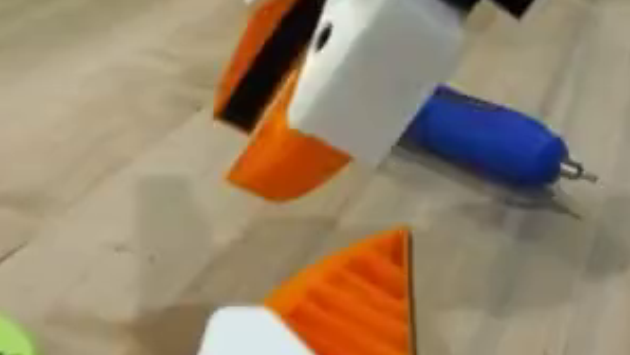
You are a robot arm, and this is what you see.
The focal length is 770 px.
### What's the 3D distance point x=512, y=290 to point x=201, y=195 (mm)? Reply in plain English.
Measured in 3D, the distance from point x=512, y=290 to point x=201, y=195 is 193 mm.

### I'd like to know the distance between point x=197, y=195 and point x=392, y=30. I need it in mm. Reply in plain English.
Measured in 3D, the distance from point x=197, y=195 to point x=392, y=30 is 264 mm.

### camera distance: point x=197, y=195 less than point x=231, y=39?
yes

